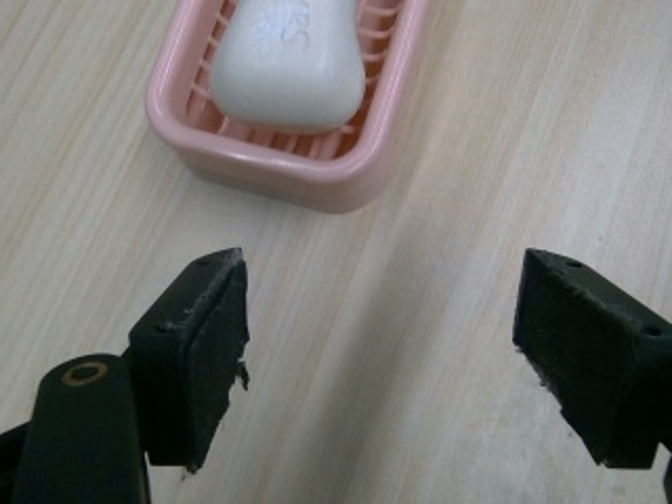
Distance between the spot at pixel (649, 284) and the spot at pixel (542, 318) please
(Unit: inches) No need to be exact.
4 inches

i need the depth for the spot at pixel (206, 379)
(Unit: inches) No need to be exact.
3 inches

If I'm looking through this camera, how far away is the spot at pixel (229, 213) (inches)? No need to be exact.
7 inches

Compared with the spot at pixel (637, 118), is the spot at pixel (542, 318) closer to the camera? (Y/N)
Y

